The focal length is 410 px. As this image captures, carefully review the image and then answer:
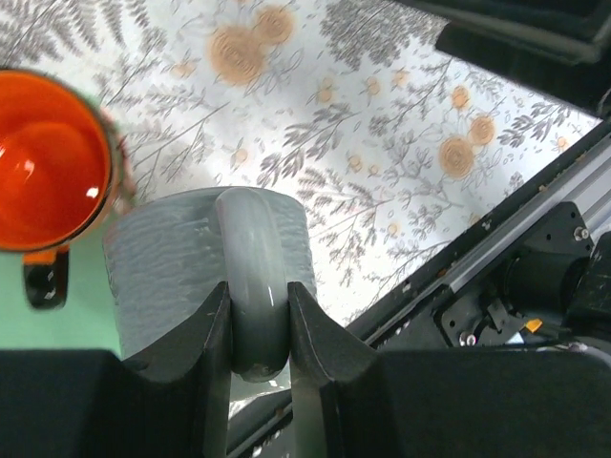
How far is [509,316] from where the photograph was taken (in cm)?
40.9

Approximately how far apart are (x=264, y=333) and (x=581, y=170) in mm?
466

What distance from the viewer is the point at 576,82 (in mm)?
181

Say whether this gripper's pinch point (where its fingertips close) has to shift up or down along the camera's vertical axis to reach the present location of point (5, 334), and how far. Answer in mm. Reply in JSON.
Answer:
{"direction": "down", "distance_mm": 49}

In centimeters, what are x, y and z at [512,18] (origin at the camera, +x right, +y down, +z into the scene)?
(4.8, -4.9, 10.0)

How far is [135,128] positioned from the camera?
0.287 meters

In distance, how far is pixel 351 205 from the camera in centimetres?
35.5

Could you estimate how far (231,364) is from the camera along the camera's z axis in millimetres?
126

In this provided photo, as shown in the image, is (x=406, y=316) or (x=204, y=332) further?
(x=406, y=316)

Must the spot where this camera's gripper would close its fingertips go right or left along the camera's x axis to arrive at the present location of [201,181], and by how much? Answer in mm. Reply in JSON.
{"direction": "left", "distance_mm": 64}

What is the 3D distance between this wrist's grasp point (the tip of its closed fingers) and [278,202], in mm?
41

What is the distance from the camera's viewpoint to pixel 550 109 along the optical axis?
0.442 m

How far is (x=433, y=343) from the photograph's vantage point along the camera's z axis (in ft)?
1.273

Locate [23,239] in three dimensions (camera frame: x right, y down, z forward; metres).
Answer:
(-0.152, 0.005, 0.207)

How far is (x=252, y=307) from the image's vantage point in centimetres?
12.0

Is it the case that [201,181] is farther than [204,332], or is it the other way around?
[201,181]

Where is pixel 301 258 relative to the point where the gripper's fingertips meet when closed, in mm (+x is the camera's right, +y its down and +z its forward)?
(13, -8, 25)

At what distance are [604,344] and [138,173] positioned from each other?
354mm

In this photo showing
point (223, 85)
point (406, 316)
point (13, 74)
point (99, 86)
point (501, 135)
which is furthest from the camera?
point (501, 135)

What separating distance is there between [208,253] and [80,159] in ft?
0.565

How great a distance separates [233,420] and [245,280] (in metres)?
0.245

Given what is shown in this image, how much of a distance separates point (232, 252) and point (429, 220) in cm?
29.4

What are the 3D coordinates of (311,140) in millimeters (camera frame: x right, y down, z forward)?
(4, -73, 340)

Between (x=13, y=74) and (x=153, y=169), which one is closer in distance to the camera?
(x=13, y=74)

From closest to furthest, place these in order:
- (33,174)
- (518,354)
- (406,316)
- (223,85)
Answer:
(518,354) → (33,174) → (223,85) → (406,316)

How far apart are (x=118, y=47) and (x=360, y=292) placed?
26.9 centimetres

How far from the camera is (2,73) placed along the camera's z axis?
18.2cm
